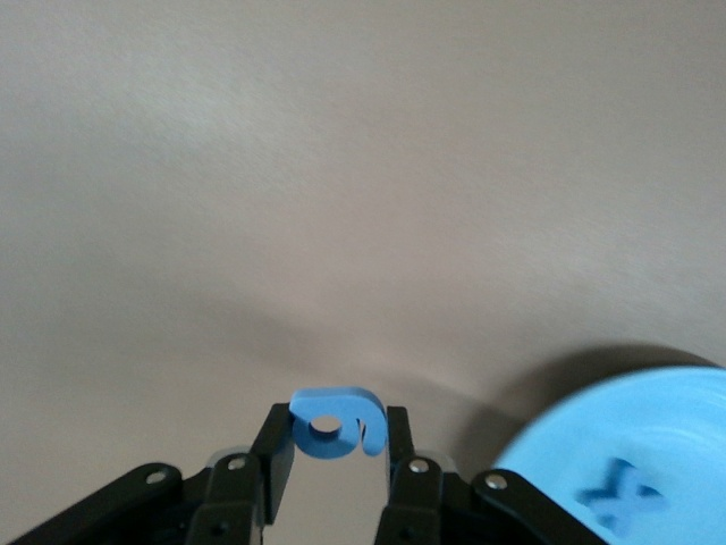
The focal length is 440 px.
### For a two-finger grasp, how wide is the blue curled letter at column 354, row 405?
1.3in.

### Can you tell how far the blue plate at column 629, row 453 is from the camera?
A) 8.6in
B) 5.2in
A)

